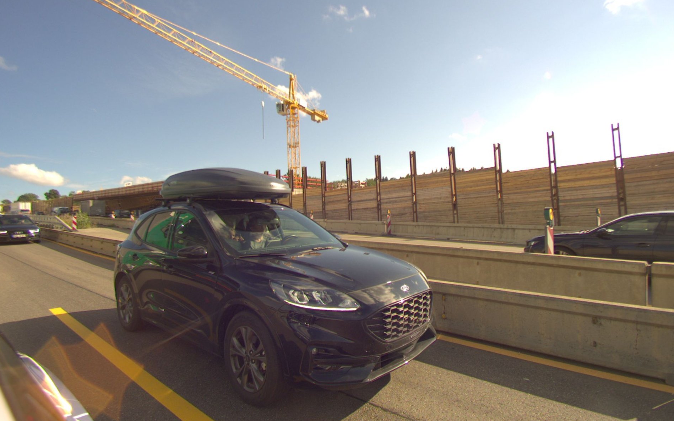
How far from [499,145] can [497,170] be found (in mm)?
1670

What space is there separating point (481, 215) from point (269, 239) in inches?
856

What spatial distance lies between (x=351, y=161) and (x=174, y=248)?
27.6m

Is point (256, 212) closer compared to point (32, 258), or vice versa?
point (256, 212)

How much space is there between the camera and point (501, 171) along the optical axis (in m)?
23.3

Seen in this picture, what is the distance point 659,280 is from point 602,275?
1.94 feet

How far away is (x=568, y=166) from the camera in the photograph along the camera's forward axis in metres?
20.8

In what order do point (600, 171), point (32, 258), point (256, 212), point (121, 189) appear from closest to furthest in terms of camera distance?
point (256, 212) < point (32, 258) < point (600, 171) < point (121, 189)

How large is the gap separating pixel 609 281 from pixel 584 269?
0.98 ft

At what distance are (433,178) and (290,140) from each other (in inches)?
2147

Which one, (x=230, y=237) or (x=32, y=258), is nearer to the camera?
(x=230, y=237)

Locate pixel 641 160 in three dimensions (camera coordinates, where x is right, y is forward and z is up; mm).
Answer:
(15980, 18781, 2563)

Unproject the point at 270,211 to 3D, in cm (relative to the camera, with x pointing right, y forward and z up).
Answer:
(-95, 499, -1)

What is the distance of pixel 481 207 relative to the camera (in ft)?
78.6

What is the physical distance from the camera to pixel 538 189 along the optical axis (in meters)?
21.8

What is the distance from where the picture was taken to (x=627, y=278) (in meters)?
4.63

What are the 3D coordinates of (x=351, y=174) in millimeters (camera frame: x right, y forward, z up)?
(1232, 31311, 3111)

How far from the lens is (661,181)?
18299 millimetres

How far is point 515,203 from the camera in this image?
74.3 ft

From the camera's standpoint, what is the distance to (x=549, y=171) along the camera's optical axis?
70.3 ft

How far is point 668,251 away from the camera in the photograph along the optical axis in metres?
6.46

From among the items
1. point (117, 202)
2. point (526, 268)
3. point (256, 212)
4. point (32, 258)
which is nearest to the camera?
point (256, 212)

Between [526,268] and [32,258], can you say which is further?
[32,258]
